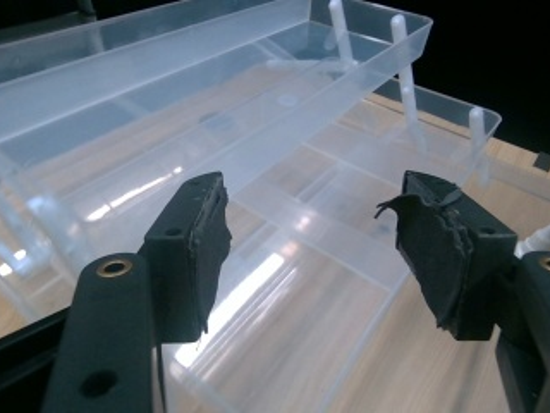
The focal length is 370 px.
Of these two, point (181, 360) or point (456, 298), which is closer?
point (456, 298)

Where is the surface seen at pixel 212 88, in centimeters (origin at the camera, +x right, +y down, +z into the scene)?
(-4.8, -9.0, 28.5)

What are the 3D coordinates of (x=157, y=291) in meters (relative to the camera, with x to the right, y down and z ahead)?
(-0.025, 0.018, 0.081)

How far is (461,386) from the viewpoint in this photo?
27.6cm

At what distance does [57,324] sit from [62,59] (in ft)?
0.659

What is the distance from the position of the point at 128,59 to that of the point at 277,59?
128mm

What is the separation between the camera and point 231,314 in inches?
12.27

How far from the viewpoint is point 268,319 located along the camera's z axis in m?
0.310

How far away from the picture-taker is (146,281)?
0.069 m

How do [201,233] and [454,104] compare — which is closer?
[201,233]

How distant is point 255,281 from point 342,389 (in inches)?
4.54

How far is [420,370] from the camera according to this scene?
28.3cm

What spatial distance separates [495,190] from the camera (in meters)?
0.436

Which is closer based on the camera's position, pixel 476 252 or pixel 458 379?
pixel 476 252

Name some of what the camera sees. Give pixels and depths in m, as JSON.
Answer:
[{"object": "lid", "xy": [121, 69], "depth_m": 0.239}]

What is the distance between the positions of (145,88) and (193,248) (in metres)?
0.206

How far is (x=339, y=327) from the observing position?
0.307m

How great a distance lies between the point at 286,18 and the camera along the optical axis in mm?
309
